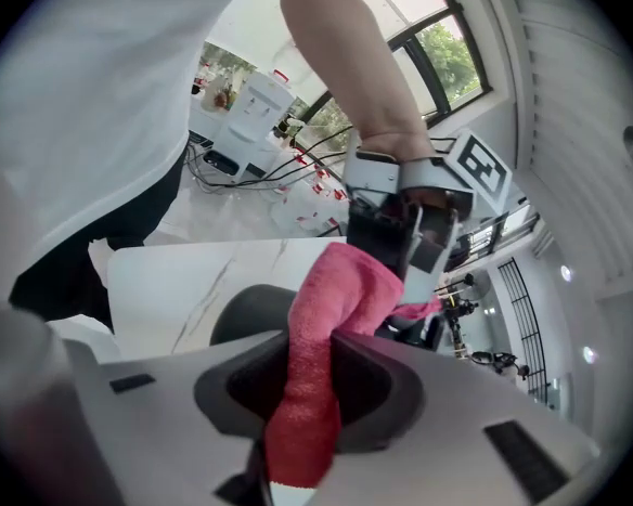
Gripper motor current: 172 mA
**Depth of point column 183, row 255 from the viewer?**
19.9 centimeters.

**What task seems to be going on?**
Handling a cloth, perhaps folding it

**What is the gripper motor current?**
The gripper motor current is 172 mA.

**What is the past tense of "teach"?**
Taught

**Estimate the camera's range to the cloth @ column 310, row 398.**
8.0 centimeters.

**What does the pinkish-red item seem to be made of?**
It seems to be made of soft, fuzzy fabric.

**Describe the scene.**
A gripper holds a pinkish-red cloth in a bright white room, seen through a wide-angle lens. A person in a white top and dark trousers stands close by, with an arm reaching down to a device bearing a black-and-white square marker. Behind them are a white marbled tabletop, dark-framed windows with greenery outside, and some cables.

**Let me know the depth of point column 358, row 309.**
10.9 centimeters.

